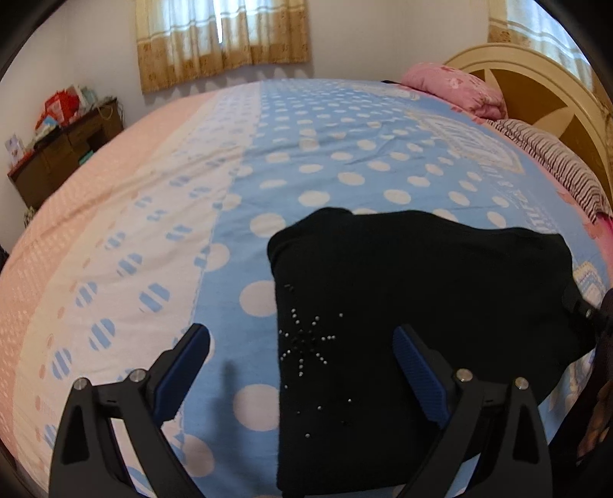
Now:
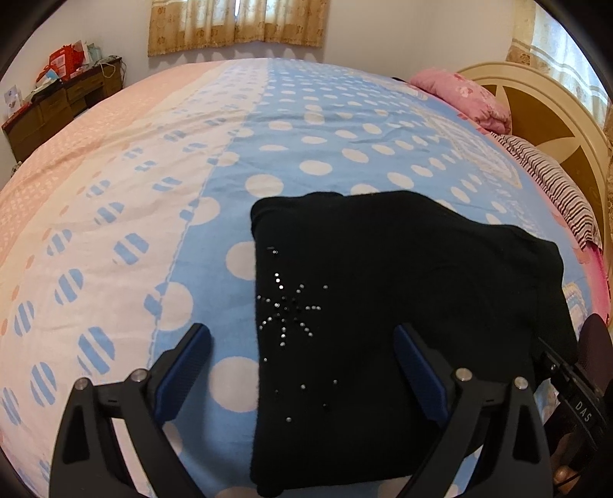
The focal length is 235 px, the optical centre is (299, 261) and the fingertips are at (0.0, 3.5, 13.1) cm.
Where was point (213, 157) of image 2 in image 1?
[217, 201]
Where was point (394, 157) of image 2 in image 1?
[390, 172]
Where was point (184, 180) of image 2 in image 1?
[194, 227]
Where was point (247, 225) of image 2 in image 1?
[259, 265]
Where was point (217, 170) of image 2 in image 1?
[223, 215]
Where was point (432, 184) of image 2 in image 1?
[430, 193]
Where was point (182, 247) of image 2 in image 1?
[200, 293]
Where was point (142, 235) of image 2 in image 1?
[163, 284]
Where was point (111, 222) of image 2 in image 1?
[132, 273]
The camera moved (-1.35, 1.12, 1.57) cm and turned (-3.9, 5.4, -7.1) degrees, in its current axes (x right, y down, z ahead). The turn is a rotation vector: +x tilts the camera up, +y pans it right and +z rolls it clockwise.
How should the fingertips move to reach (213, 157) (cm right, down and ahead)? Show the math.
Match in image 1: (217, 201)
Lens distortion: too large to triangulate
Depth ~ 20.5 cm
Right of the camera ~ -8.5 cm
Down from the camera ~ -10.2 cm
Offset = (right, down, depth) - fingertips = (-8.5, -10.2, 20.5) - (0.0, 3.5, 13.1) = (-8.5, -13.7, 7.4) cm
Between the fingers? no
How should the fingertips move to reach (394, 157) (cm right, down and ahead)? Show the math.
Match in image 1: (390, 172)
Lens distortion: too large to triangulate
Depth ~ 25.6 cm
Right of the camera ~ 11.9 cm
Down from the camera ~ -13.0 cm
Offset = (right, down, depth) - fingertips = (11.9, -13.0, 25.6) - (0.0, 3.5, 13.1) = (11.9, -16.5, 12.5) cm
Between the fingers? no
